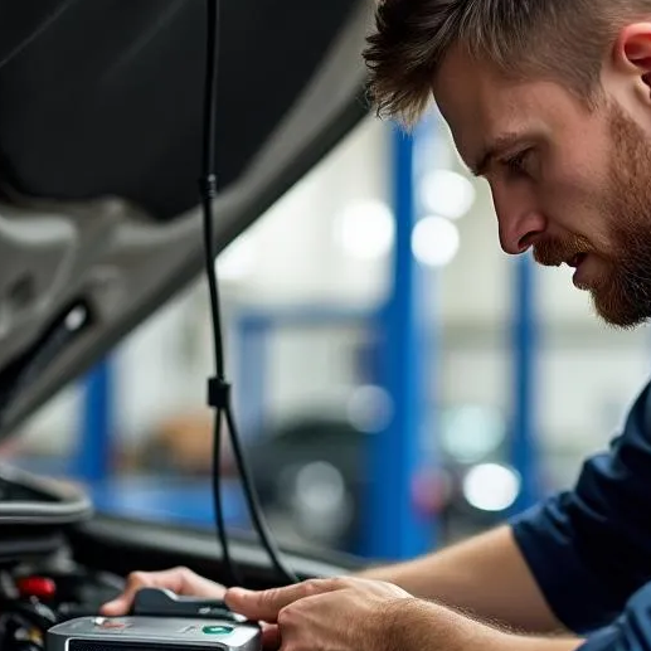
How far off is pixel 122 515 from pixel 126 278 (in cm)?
34

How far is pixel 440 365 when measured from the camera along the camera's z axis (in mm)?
15857

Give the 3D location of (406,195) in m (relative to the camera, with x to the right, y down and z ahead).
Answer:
(0.29, -0.46, 4.37)

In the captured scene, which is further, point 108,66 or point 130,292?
point 130,292

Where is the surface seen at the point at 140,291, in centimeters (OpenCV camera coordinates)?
(-27, -5, 183)

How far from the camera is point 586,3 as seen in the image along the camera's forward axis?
0.94 m

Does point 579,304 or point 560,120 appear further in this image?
point 579,304

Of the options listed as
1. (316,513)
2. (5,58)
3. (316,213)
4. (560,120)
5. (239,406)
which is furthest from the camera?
(316,213)

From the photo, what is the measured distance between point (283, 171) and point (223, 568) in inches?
22.0

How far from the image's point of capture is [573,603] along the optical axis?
4.23 ft

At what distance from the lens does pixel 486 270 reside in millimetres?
15455

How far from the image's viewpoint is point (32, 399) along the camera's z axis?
180cm

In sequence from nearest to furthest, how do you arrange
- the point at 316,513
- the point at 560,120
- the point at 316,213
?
the point at 560,120 < the point at 316,513 < the point at 316,213

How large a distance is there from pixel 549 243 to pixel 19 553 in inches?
25.3

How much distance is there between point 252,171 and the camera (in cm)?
167

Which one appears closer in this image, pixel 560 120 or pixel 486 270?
pixel 560 120

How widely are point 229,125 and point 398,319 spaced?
2.77m

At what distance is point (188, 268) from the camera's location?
1.81m

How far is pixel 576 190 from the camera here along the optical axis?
3.12 ft

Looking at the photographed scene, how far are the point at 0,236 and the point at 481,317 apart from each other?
1397 centimetres

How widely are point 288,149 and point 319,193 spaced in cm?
1235

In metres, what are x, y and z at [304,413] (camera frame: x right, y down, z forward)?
(-0.19, 0.81, 11.33)

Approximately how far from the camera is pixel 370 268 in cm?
1386
